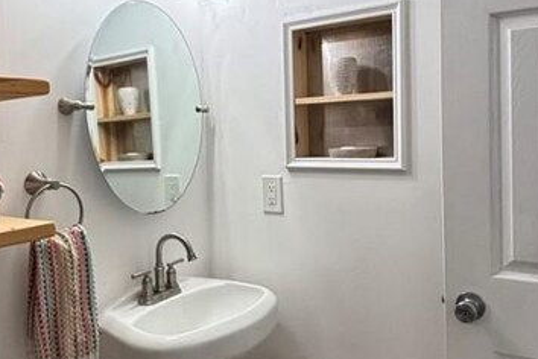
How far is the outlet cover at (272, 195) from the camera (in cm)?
172.8
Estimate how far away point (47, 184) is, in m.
1.321
